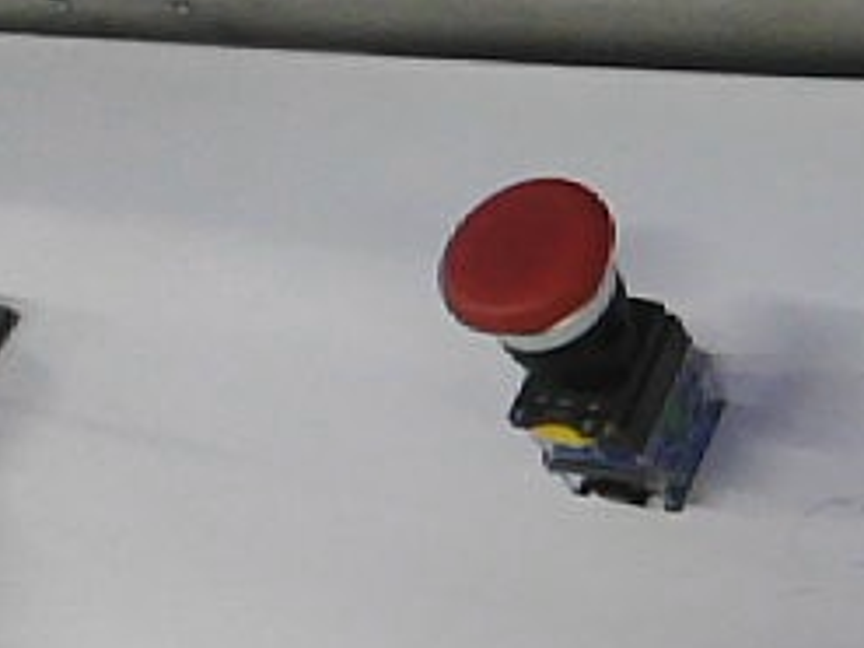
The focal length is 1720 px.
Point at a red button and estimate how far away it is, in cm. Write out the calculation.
Pixel: (533, 246)
Opposite edges: (450, 310), (604, 207)
Size in the image = sqrt((604 - 450)**2 + (310 - 207)**2) = 185 px
Actual size ~ 3.7 cm
Distance = focal length * actual size / size in the image = 1720 * 3.7 / 185 = 34.4 cm
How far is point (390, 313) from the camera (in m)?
0.467
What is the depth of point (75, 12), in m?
0.588
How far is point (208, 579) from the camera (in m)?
0.442
